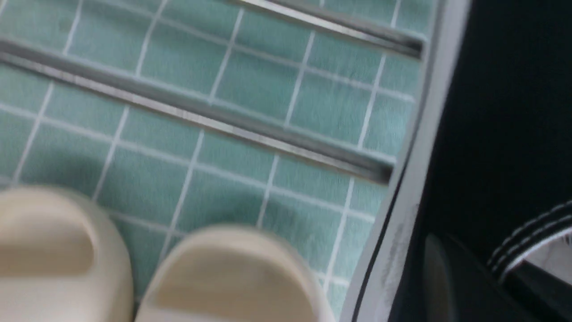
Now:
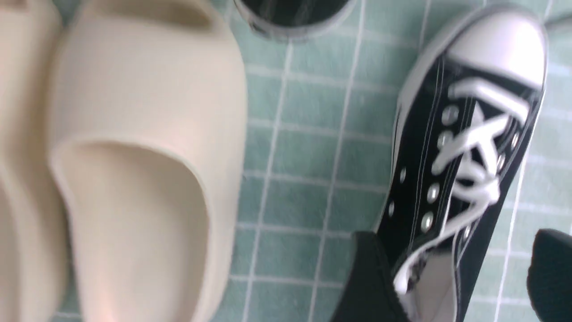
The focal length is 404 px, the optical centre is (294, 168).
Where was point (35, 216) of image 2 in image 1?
out of view
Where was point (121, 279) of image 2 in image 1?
out of view
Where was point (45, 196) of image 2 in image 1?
out of view
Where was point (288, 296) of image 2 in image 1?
out of view
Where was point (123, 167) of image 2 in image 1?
out of view
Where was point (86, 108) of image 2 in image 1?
out of view
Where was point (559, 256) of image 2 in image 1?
on the gripper
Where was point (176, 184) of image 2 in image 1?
out of view
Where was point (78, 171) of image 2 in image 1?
out of view
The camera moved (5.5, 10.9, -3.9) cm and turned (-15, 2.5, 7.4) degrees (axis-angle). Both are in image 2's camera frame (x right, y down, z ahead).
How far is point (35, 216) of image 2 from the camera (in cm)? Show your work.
Same point in image 1: out of view, so can't triangulate
Depth ≈ 25.0 cm
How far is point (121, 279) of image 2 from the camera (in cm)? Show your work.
Same point in image 1: out of view, so can't triangulate
Depth ≈ 27.4 cm
